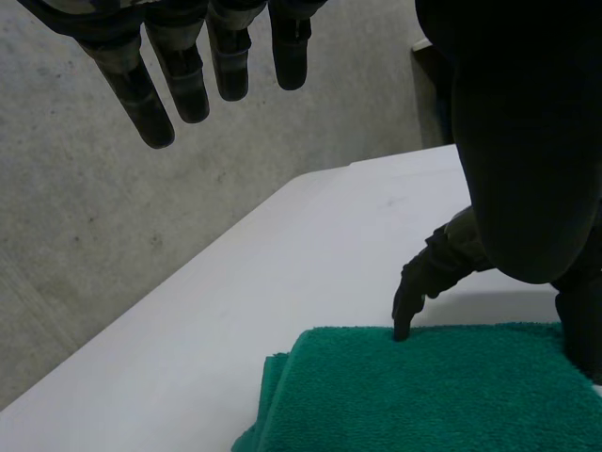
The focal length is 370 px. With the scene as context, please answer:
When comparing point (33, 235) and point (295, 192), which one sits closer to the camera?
point (33, 235)

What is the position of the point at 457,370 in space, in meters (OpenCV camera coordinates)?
(0.106, 0.096, 0.249)

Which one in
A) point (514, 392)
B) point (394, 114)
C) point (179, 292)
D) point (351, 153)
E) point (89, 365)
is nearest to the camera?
point (514, 392)

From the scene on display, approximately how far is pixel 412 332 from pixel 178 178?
0.599m

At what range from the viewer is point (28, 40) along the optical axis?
56.5 cm

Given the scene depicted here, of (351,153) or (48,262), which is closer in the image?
(48,262)

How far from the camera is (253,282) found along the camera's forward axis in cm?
55.2

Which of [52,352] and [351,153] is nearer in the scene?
[52,352]

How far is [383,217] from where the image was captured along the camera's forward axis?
0.569m

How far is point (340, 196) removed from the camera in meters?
0.729

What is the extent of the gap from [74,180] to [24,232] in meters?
0.109

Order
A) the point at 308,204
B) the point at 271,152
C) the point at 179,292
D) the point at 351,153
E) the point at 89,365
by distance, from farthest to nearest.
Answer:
the point at 351,153 → the point at 271,152 → the point at 308,204 → the point at 179,292 → the point at 89,365

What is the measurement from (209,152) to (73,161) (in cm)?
27.2

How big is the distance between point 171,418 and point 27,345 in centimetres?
34.2

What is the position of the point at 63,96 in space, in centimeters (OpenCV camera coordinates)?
(-38.9, -21.7, 59.7)

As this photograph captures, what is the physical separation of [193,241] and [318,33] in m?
0.760

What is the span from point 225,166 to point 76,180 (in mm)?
310

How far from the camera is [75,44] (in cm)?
61.3

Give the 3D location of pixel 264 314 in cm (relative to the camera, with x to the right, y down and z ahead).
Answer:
(-4.6, 10.7, 46.2)

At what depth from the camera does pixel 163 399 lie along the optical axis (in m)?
0.392

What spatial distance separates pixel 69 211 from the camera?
599mm

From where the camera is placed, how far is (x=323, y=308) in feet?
1.399

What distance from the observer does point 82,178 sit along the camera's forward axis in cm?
61.5
